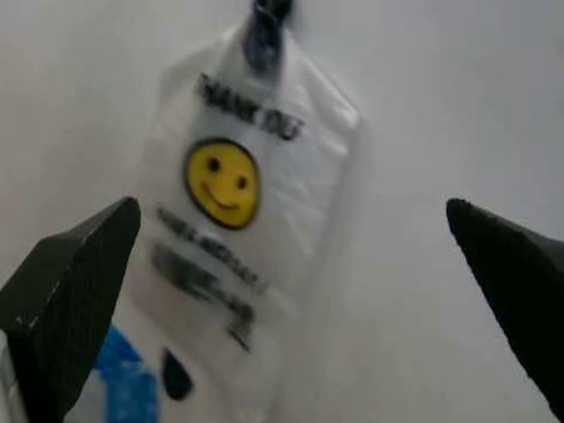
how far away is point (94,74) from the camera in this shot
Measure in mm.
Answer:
The camera is separated from point (94,74) by 623 mm.
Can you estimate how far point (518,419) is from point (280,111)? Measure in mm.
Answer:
The real-world distance between point (280,111) and point (518,419) is approximately 346 mm.
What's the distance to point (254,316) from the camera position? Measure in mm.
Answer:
The camera sees point (254,316) at a depth of 468 mm.
